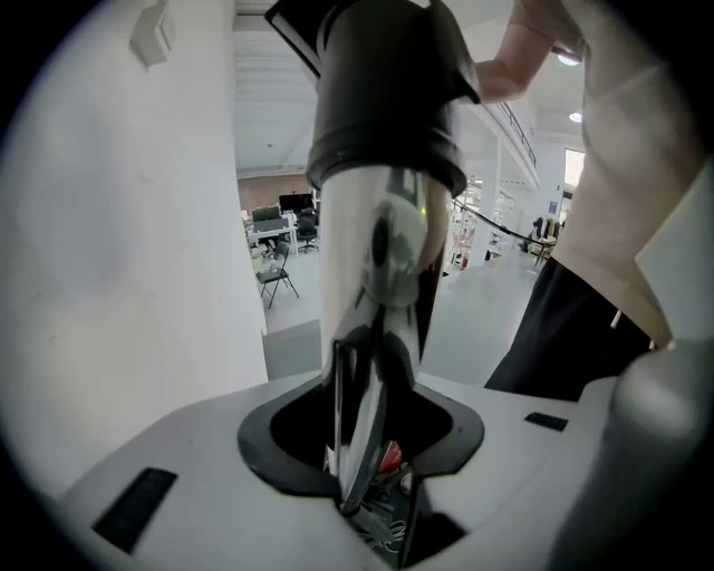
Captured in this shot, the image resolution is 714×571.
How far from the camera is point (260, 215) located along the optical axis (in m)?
3.247

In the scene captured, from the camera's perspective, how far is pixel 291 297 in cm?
249.5

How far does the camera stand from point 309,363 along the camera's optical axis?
3.650 feet

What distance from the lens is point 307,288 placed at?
276.0 centimetres

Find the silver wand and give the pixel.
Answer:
(377, 247)

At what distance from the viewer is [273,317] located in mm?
2028

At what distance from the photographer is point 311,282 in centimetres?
294.3

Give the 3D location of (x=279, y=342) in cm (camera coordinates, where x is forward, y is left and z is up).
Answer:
(126.7, 63.5, -46.3)

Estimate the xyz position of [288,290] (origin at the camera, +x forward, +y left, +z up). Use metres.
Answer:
(2.656, 1.133, -0.070)

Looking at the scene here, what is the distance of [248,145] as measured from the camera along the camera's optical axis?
8.767ft

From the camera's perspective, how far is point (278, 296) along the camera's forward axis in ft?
8.169

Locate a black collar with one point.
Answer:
(385,113)
